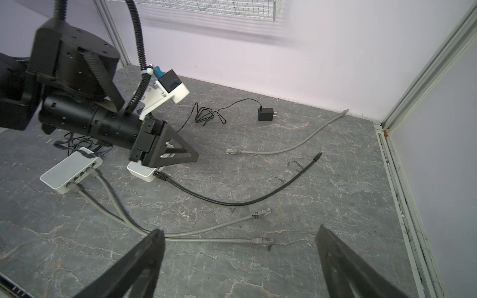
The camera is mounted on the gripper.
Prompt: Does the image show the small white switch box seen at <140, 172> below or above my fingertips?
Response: Above.

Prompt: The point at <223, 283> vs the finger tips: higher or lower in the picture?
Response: Lower.

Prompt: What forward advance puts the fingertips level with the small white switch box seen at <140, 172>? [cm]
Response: 27.0cm.

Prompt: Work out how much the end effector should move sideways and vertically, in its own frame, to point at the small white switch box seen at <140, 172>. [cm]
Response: Left: 23.8cm, down: 15.4cm.

